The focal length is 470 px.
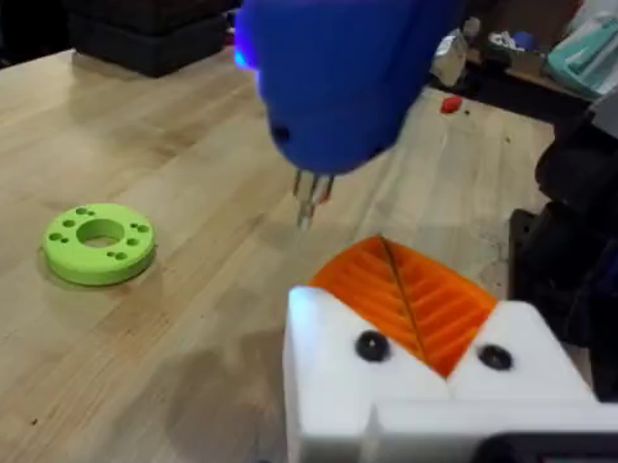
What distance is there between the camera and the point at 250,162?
0.564 meters

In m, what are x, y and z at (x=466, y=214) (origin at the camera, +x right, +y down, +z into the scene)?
(0.185, -0.020, 0.574)

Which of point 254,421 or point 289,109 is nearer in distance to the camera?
point 289,109

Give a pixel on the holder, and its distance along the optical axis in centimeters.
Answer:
(86, 265), 34.6 centimeters

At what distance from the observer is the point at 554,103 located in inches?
42.75

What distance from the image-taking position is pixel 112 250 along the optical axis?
0.364m

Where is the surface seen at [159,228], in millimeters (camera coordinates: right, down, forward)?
(-141, -3, 430)

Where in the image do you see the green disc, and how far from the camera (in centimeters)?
[101, 242], 39.3 centimeters

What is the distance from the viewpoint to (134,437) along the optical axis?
27.2cm

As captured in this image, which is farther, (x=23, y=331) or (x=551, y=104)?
(x=551, y=104)

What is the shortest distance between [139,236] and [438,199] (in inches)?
14.33

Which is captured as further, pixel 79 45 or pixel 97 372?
pixel 79 45

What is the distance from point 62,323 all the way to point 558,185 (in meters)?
0.413

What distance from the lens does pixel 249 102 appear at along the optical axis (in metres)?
0.708

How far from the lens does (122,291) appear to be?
35.9 centimetres

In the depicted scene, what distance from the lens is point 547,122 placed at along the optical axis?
3.108 feet

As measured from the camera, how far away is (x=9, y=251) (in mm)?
365

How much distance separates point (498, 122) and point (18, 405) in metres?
0.824

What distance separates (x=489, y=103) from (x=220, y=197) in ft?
2.331
